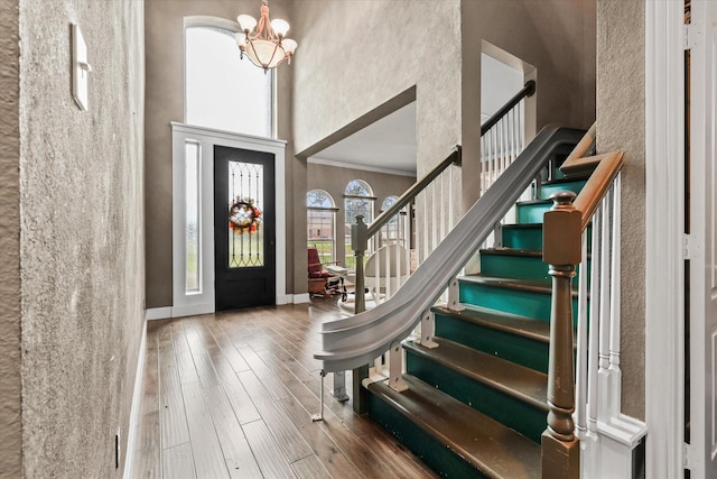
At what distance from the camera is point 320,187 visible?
8.28 metres

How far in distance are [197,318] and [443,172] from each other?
3828 millimetres

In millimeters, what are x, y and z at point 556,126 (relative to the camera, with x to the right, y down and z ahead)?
(1820, -1042, 3049)

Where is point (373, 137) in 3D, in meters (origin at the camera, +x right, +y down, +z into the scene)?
(0.30, -2.01, 6.54)

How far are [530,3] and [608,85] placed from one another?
248 centimetres

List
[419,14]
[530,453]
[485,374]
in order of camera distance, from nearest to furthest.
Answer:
1. [530,453]
2. [485,374]
3. [419,14]

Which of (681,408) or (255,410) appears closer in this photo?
(681,408)

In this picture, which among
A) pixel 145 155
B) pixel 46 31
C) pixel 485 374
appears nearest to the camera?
pixel 46 31

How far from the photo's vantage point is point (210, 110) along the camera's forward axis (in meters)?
5.02

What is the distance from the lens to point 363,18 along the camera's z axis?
12.4 ft

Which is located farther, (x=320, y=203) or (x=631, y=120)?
(x=320, y=203)

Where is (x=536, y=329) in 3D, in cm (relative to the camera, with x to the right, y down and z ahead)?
(96, 49, 180)

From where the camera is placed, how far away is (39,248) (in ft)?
1.55

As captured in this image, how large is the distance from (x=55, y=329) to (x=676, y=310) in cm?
173

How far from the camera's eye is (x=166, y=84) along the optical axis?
4.59 metres

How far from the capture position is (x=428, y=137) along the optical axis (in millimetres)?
2889

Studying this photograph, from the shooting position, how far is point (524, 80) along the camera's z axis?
3.40 m

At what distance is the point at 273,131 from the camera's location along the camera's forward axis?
5547 mm

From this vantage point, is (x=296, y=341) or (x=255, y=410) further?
(x=296, y=341)

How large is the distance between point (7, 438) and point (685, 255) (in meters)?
1.78

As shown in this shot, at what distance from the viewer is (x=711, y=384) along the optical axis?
1.26 metres

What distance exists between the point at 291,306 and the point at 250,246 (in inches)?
45.8

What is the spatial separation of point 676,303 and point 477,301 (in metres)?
1.23
